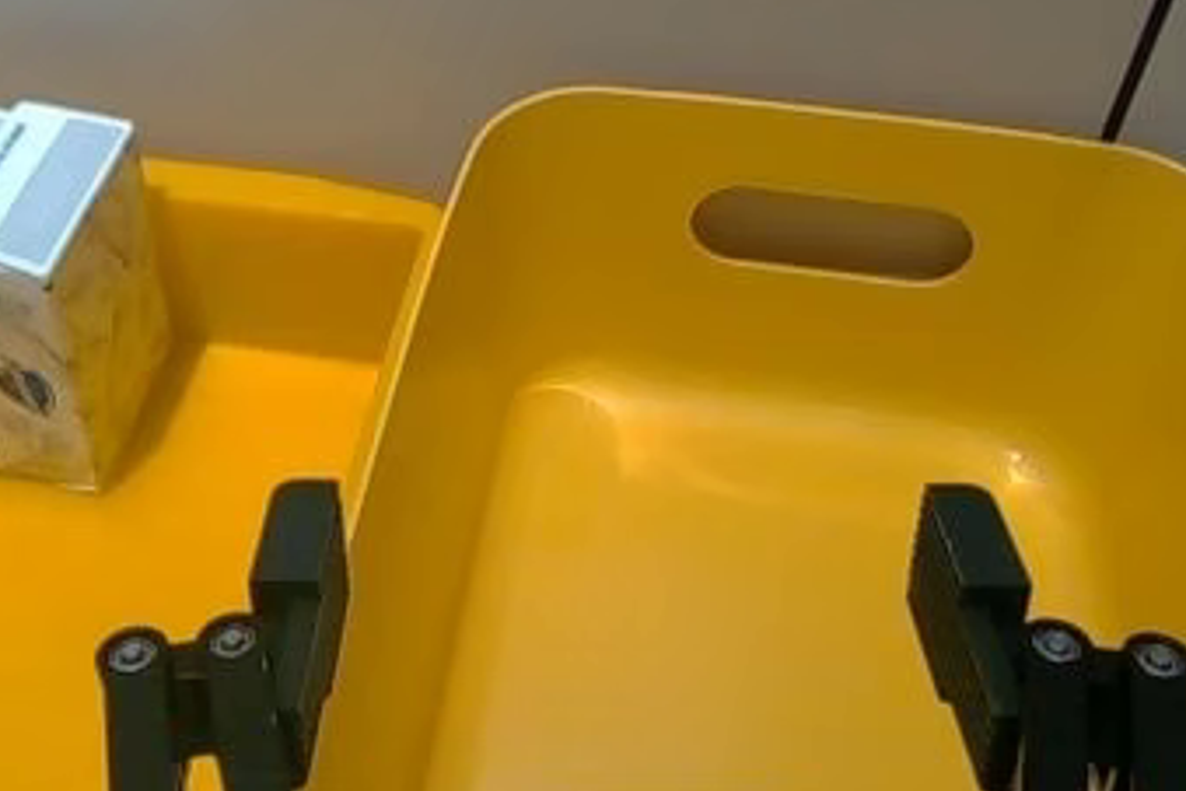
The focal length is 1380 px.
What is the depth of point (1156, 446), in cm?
38.1
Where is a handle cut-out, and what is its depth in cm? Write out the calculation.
Position in the image: (830, 236)
Edges: (691, 218), (972, 250)
Apparent span = √((972 − 691)² + (250 − 218)²) = 283 px
Actual span ≈ 8.2 cm
Distance from the camera = focal length × actual span / apparent span = 1380 × 8.2 / 283 = 40.0 cm
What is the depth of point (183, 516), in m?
0.414
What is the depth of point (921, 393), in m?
0.433
